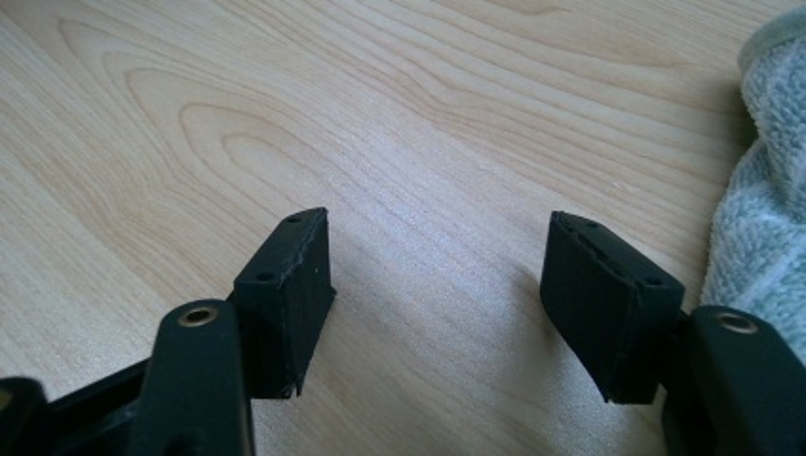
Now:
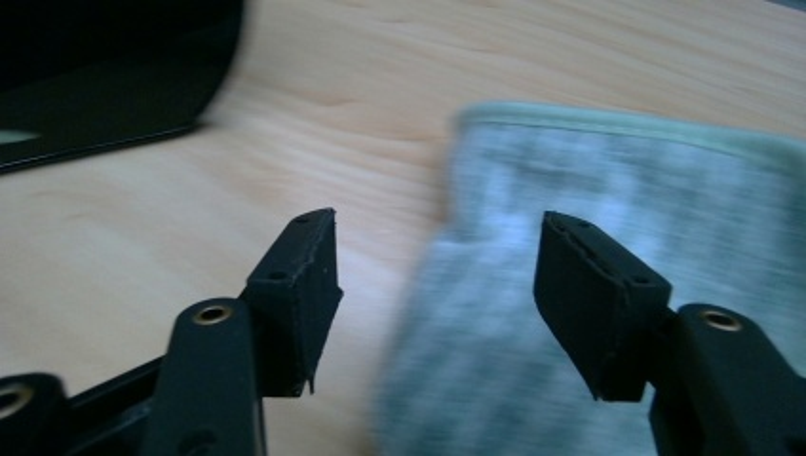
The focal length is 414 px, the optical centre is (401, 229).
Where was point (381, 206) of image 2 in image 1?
[620, 152]
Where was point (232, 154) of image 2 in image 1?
[412, 68]
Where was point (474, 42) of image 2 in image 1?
out of view
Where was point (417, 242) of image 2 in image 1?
[680, 209]
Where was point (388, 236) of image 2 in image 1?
[637, 197]
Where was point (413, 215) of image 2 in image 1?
[669, 170]
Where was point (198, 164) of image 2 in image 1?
[370, 77]
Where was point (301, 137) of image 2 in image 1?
[498, 52]
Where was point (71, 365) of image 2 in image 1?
hidden
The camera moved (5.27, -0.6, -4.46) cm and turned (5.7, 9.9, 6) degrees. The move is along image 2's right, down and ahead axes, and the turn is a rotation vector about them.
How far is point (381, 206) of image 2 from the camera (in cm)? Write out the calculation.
Match in image 1: (620, 152)
Lens distortion: small
Corrected for the turn = (620, 152) rotated by (-5.7, -9.9, -6) degrees = (527, 181)
Shift in x = 527 - 381 = 146 px
Pixels from centre = 527 - 401 = 126 px
Depth = (focal length * move right - pixels from centre * move ahead) / shift = (414 * 5.27 - 126 * (-4.46)) / 146 = (2181.78 - (-561.96)) / 146 = 2743.74 / 146 = 18.8 cm
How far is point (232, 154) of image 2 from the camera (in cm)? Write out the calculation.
Match in image 1: (412, 68)
Lens distortion: small
Corrected for the turn = (412, 68) rotated by (-5.7, -9.9, -6) degrees = (326, 115)
Shift in x = 326 - 232 = 94 px
Pixels from centre = 326 - 401 = -75 px
Depth = (focal length * move right - pixels from centre * move ahead) / shift = (414 * 5.27 - (-75) * (-4.46)) / 94 = (2181.78 - 334.5) / 94 = 1847.28 / 94 = 19.7 cm
